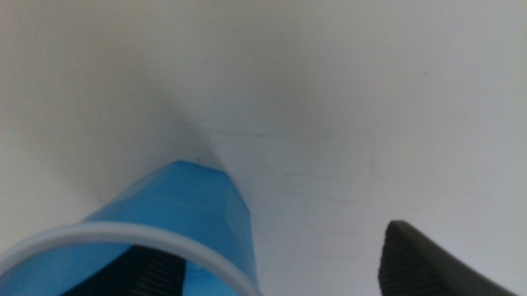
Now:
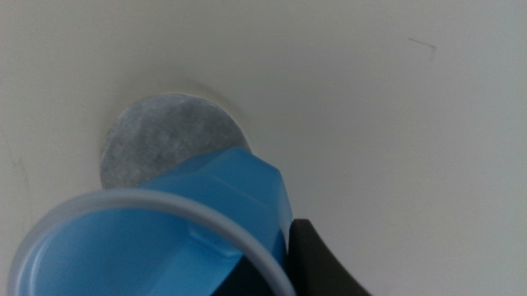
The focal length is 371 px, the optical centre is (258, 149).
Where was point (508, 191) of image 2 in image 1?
out of view
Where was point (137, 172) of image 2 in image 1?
out of view
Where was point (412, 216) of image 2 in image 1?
out of view
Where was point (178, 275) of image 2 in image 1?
out of view
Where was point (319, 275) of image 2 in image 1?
on the gripper
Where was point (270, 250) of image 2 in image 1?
on the gripper
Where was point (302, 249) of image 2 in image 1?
on the gripper
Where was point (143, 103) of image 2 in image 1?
out of view
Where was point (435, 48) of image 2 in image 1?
out of view
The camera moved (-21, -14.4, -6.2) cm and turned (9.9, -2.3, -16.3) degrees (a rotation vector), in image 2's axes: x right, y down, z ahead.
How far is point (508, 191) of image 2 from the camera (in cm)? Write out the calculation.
Same point in image 1: out of view, so can't triangulate
Depth ≈ 19.2 cm
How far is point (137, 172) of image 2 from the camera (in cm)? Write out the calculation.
Same point in image 1: out of view, so can't triangulate
Depth ≈ 20.6 cm
